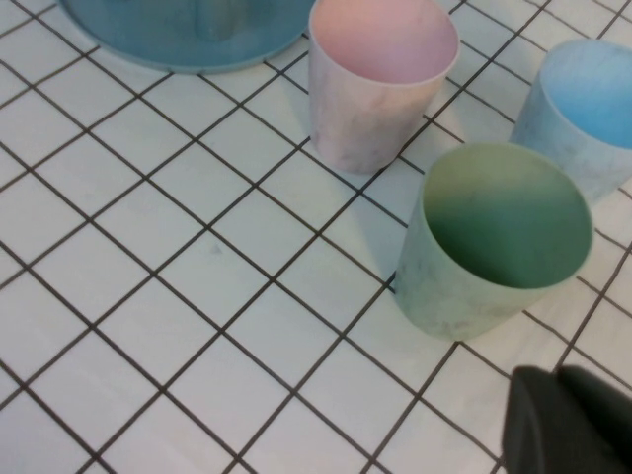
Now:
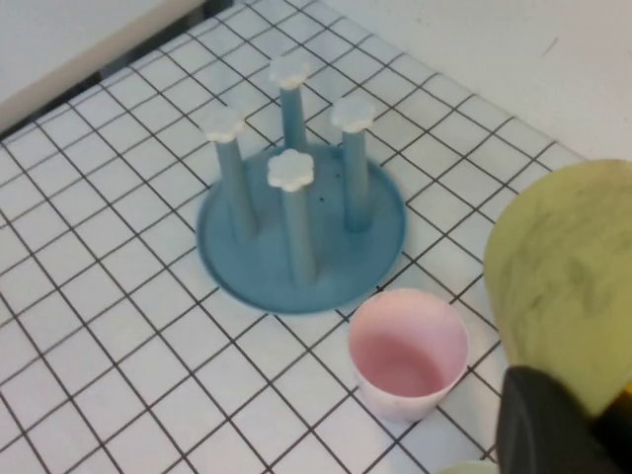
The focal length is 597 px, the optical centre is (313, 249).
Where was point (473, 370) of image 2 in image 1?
[433, 121]
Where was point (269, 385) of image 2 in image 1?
[194, 142]
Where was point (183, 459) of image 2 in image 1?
[88, 226]
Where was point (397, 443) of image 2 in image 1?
[360, 194]
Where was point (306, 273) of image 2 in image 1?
[227, 17]
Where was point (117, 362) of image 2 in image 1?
out of view
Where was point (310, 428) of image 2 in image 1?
[254, 184]
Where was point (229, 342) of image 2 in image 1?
[134, 96]
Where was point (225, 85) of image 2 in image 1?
out of view
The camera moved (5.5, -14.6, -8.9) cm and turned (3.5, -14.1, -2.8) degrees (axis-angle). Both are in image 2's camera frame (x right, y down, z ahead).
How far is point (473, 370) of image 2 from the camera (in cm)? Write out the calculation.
Match in image 1: (433, 121)
Lens distortion: small
Corrected for the turn = (433, 121) rotated by (-3.5, 14.1, 2.8) degrees = (601, 160)
Shift in y = 160 - 370 = -210 px
Pixels from centre = 160 - 249 = -89 px
Depth = (focal length · move down - pixels from centre · move ahead) / shift = (597 · (-14.6) - (-89) · (-8.9)) / (-210) = (-8716.2 - 792.1) / (-210) = -9508.3 / (-210) = 45.3 cm
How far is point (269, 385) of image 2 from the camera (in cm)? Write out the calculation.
Match in image 1: (194, 142)
Lens distortion: small
Corrected for the turn = (194, 142) rotated by (-3.5, 14.1, 2.8) degrees = (347, 179)
Shift in y = 179 - 385 = -206 px
Pixels from centre = 179 - 249 = -70 px
Depth = (focal length · move down - pixels from centre · move ahead) / shift = (597 · (-14.6) - (-70) · (-8.9)) / (-206) = (-8716.2 - 623) / (-206) = -9339.2 / (-206) = 45.3 cm
